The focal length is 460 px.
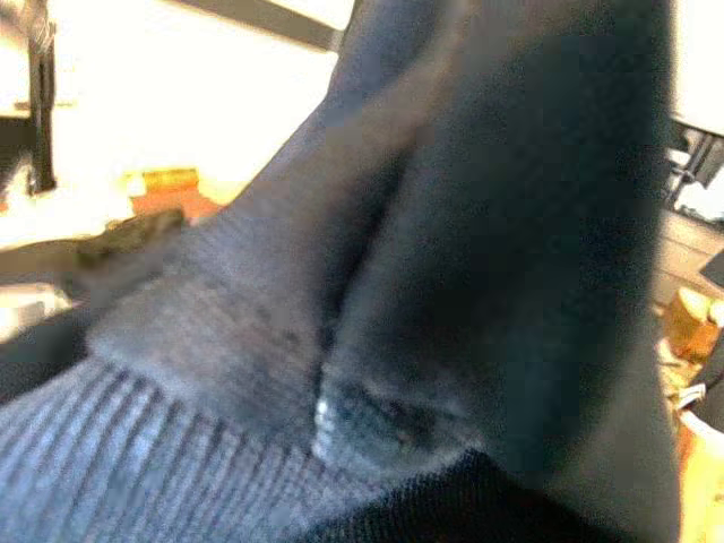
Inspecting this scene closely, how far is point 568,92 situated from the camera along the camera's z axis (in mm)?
63

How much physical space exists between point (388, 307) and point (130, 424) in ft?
0.129

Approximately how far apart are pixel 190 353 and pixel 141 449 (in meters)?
0.014

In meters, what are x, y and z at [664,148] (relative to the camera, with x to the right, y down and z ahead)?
(0.042, -0.016, 0.062)

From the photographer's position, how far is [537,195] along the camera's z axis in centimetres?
6.6

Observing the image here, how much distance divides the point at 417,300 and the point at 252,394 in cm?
2.8

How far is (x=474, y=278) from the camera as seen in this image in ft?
0.230

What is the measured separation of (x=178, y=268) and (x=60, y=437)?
2.7cm

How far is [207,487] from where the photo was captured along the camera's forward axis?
0.205 ft

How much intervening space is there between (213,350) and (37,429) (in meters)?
0.025

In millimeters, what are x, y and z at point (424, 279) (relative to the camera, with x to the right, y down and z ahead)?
(10, 2, 70)

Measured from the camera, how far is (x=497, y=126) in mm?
65

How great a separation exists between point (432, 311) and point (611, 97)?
39 mm

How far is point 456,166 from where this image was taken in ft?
0.219

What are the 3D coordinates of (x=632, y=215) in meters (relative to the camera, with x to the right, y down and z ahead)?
(0.039, -0.007, 0.065)

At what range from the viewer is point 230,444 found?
63mm

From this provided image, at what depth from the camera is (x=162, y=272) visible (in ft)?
0.232

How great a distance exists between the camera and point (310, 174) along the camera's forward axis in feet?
0.230
